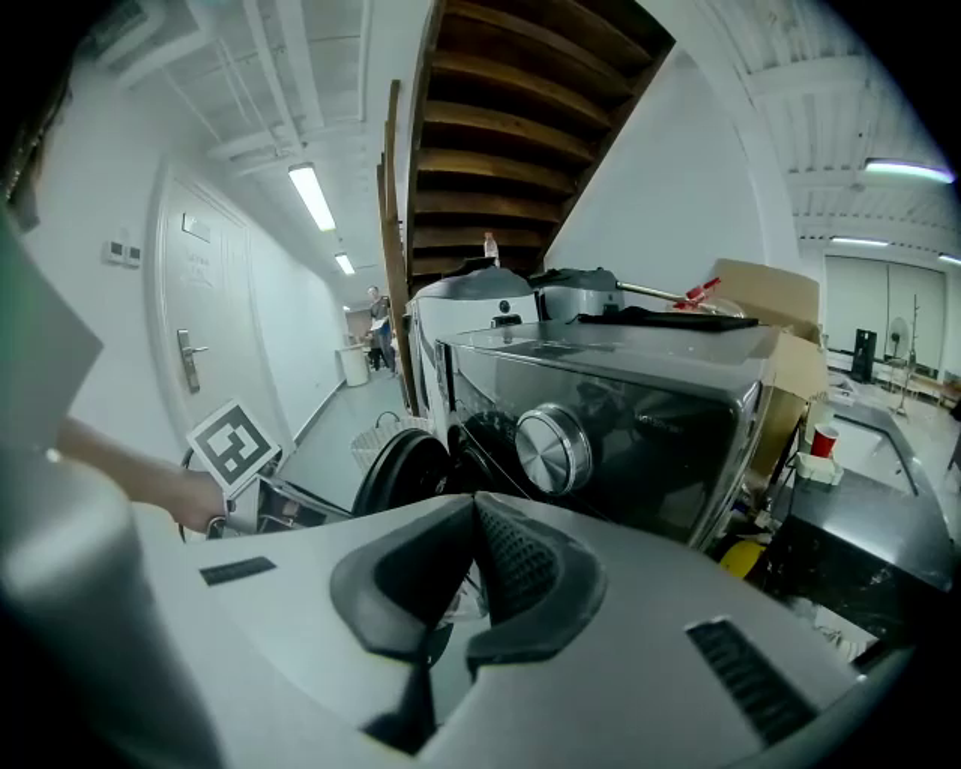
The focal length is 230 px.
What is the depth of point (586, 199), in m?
1.317
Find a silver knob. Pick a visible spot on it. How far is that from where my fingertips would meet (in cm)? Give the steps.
Where the fingertips would meet: at (463, 487), depth ≈ 10.7 cm
Silver knob: at (548, 446), depth ≈ 14.4 cm
Ahead = object depth - fingertip depth = 14.4 - 10.7 = 3.7 cm
Right of the fingertips ≈ 5.4 cm
Down from the fingertips ≈ -0.9 cm
Total distance = sqrt(ahead^2 + right^2 + down^2) = sqrt(3.7^2 + 5.4^2 + (-0.9)^2) = 6.6 cm
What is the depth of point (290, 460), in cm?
155.9
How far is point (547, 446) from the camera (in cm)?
14.6
